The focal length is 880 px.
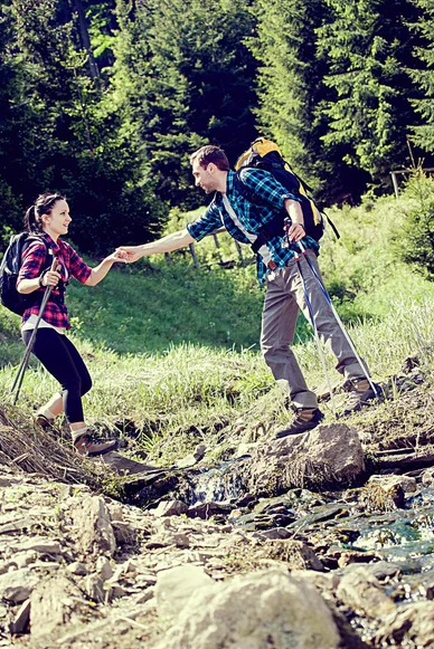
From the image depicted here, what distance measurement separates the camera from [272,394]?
8063 millimetres

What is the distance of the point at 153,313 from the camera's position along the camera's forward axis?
19981 mm

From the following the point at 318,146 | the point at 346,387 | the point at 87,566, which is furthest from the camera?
the point at 318,146

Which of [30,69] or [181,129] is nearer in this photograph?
[30,69]

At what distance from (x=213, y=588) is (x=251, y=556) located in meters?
1.27

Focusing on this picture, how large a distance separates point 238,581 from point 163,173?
3305 centimetres

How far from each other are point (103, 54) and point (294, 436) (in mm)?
51234

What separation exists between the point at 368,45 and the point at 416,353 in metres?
22.9

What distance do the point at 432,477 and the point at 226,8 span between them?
36.3 m

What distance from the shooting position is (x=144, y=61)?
38.7 metres

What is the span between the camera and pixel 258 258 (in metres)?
6.29

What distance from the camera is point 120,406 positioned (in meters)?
8.68

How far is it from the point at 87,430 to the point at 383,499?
2420mm

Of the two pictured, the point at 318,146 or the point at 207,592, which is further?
the point at 318,146

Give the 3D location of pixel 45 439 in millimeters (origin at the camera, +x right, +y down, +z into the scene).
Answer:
(-1197, 803, 6149)

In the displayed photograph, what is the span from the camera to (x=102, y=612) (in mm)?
3117

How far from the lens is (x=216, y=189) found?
242 inches

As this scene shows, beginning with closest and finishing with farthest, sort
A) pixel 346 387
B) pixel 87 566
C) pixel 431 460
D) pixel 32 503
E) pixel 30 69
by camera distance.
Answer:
pixel 87 566 → pixel 32 503 → pixel 431 460 → pixel 346 387 → pixel 30 69

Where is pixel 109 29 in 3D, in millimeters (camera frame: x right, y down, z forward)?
(-6703, -18337, 54807)

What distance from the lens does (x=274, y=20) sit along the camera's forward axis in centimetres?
3103

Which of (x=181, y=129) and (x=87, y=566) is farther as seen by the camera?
(x=181, y=129)

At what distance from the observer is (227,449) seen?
732 centimetres

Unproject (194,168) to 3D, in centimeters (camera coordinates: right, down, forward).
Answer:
(-16, -111, 625)
